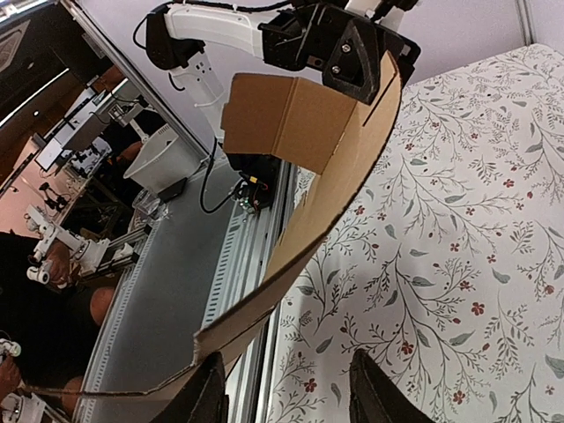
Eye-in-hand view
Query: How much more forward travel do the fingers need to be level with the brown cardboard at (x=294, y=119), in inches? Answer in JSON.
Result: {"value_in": 7.4}
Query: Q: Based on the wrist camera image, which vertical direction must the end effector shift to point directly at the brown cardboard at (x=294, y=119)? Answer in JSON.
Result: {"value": "up"}
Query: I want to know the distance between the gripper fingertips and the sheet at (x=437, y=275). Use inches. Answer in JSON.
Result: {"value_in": 12.7}
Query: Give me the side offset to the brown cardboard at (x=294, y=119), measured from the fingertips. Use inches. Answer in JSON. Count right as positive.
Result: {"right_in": 0.4}
